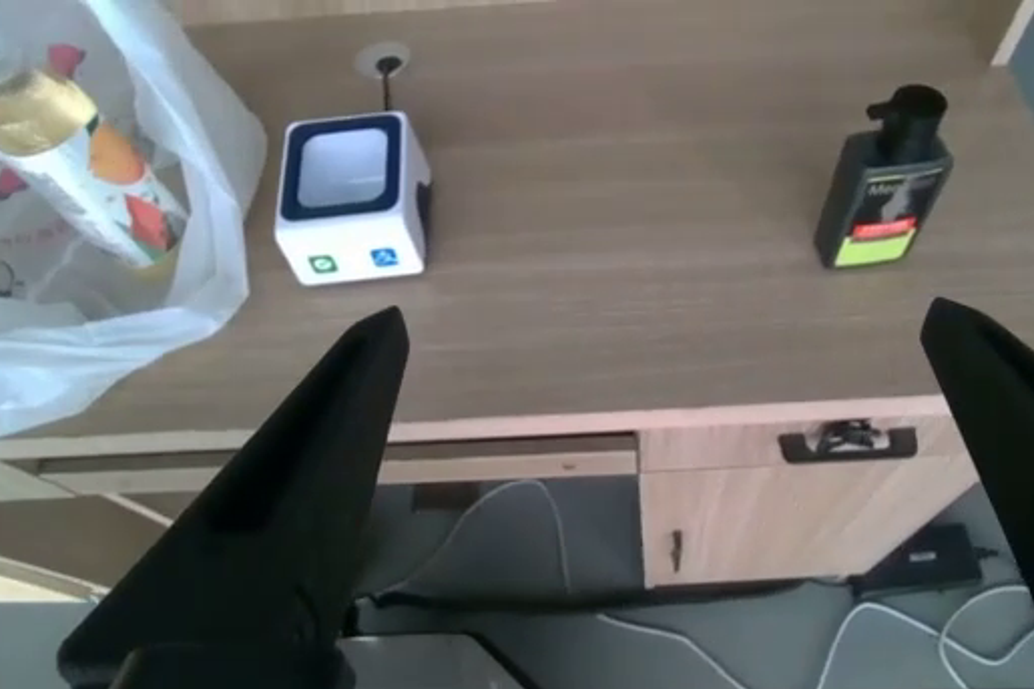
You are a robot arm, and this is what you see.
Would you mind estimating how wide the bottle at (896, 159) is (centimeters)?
6.8 centimeters
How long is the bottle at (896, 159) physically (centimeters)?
13.0 centimeters
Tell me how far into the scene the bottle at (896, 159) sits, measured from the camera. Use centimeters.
39.6 centimeters
